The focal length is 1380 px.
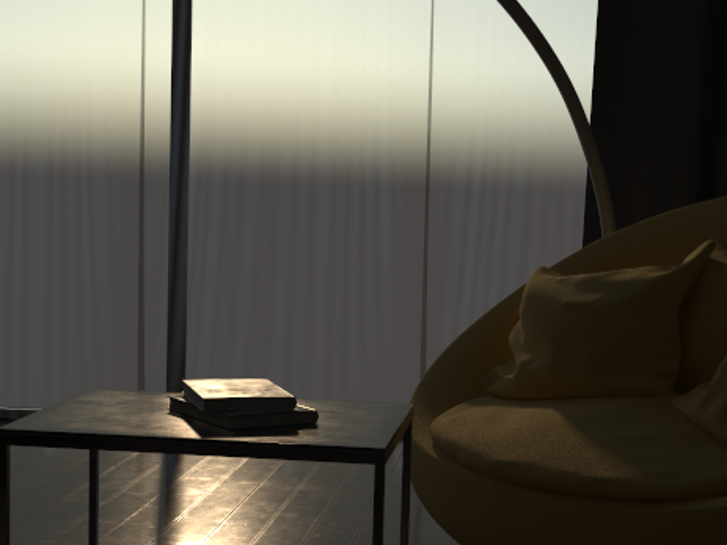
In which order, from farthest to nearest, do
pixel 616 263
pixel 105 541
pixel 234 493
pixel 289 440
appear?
pixel 234 493 → pixel 616 263 → pixel 105 541 → pixel 289 440

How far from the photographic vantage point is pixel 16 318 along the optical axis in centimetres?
539

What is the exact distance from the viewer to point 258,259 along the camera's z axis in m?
5.36

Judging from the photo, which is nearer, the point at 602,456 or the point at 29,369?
the point at 602,456

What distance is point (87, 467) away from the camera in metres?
4.59

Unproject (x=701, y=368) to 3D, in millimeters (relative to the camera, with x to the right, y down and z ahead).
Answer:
(823, 234, 3347)

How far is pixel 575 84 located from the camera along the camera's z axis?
527 centimetres

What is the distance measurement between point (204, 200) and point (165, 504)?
1571 millimetres

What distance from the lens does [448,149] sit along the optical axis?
5317mm

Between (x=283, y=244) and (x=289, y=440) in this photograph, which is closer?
(x=289, y=440)

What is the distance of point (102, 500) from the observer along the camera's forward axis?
4.12 metres

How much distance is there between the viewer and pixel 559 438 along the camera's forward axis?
3.04m

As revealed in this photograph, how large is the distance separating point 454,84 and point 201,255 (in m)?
1.17

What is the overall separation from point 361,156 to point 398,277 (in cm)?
49

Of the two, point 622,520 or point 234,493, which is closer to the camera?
point 622,520

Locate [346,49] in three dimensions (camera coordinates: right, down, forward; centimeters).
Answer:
(-6, -84, 527)

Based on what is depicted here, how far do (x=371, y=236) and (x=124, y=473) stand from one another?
54.4 inches

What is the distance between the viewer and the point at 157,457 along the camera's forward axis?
4784 mm

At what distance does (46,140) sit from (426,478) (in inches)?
105

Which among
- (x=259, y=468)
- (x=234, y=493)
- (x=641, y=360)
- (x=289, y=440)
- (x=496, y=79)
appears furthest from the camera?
(x=496, y=79)

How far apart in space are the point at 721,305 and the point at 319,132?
228 cm

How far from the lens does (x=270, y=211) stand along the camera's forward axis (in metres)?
5.31

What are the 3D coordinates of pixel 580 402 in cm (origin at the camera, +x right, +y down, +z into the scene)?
(52, 32, 332)
